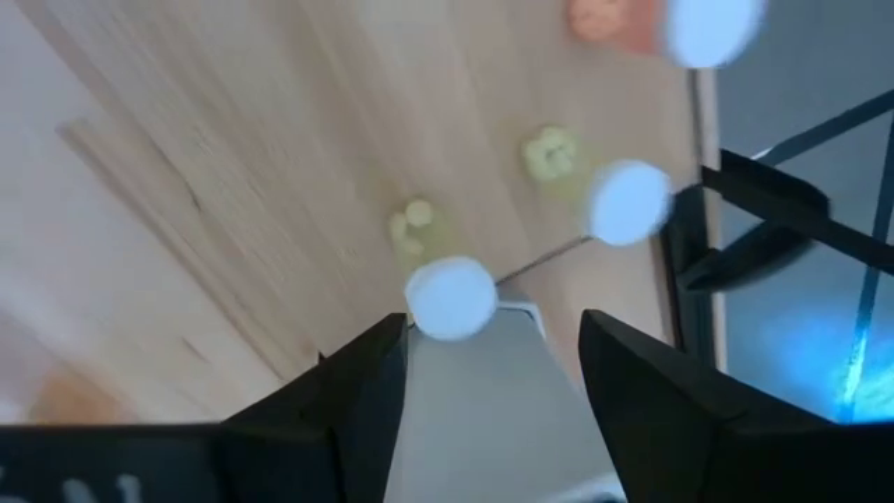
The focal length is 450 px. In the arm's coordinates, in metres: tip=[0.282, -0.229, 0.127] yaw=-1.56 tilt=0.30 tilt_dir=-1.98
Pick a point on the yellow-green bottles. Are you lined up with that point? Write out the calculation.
Yellow-green bottles: pixel (450, 296)
Where the gripper would land: (457, 266)
Gap right in the image ≈ -0.003 m
Gap up in the image ≈ -0.010 m
Image right, in the arm's axes = (cos(yaw), sin(yaw)) = (cos(-1.56), sin(-1.56)) = (0.011, -1.000)
Image up, in the arm's axes = (-sin(yaw), cos(yaw)) = (1.000, 0.011)
Move = gap right × image right + gap up × image up = -0.003 × (0.011, -1.000) + (-0.010) × (1.000, 0.011) = (-0.010, 0.003) m
Target = tip + move = (0.282, -0.229) + (-0.010, 0.003) = (0.272, -0.226) m
Distance to move = √((-0.010)² + 0.003²) = 0.010 m
Lined up (within 0.02 m)? 0.010 < 0.02, so yes
